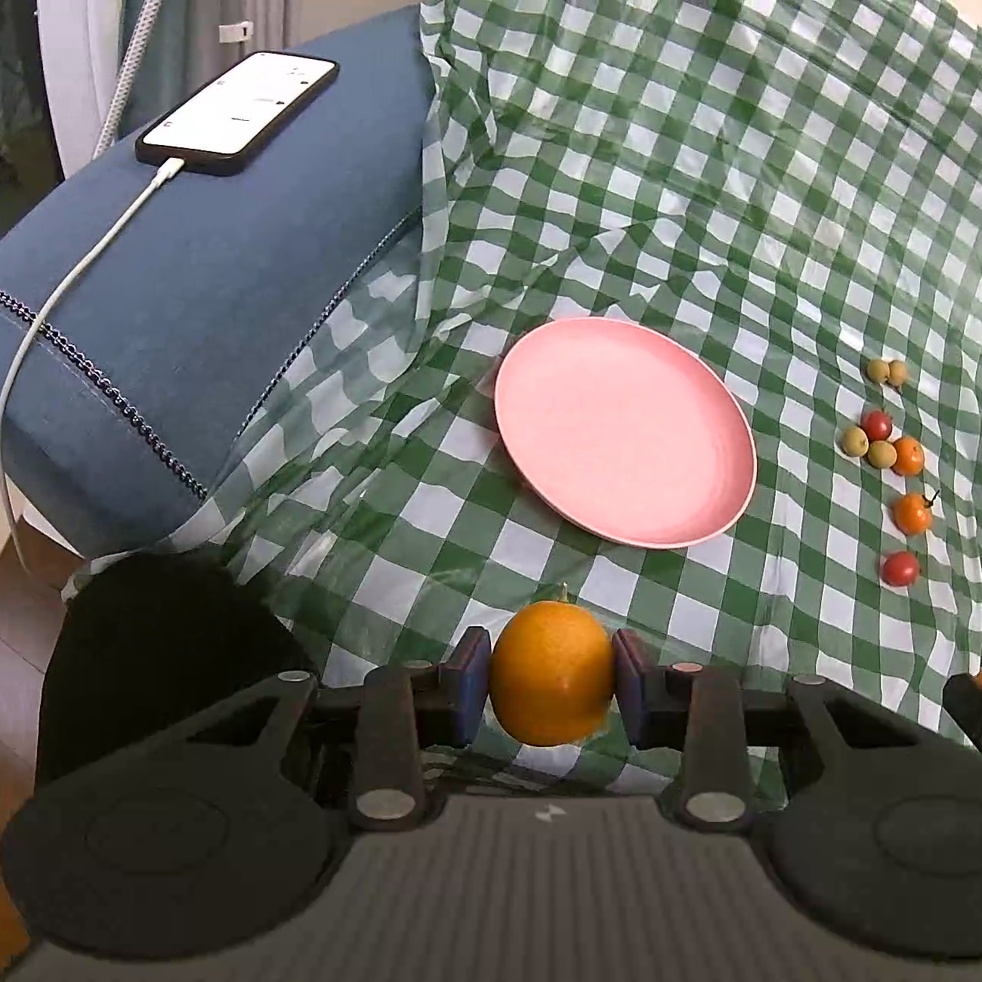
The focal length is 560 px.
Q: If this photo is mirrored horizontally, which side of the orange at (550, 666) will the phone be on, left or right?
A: right
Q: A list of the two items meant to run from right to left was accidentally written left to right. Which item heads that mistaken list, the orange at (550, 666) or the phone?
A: the phone
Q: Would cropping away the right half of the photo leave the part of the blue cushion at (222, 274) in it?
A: yes
